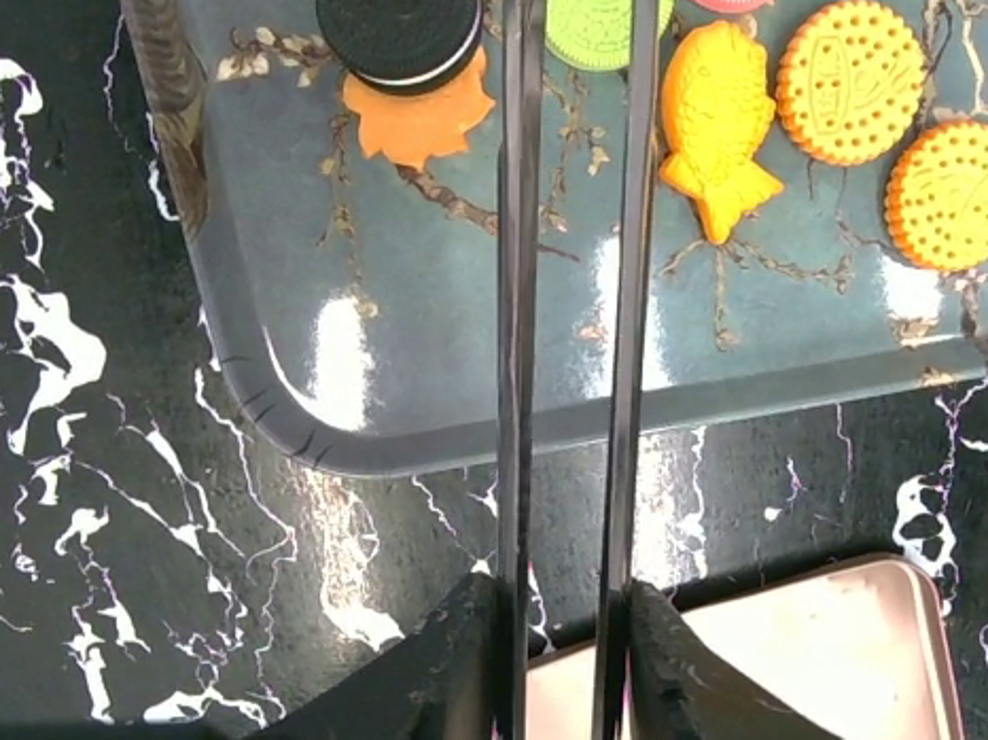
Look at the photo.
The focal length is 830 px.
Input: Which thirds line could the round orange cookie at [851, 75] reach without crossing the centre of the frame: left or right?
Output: right
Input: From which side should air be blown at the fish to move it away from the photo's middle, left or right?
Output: left
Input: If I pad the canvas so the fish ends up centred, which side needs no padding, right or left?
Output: left
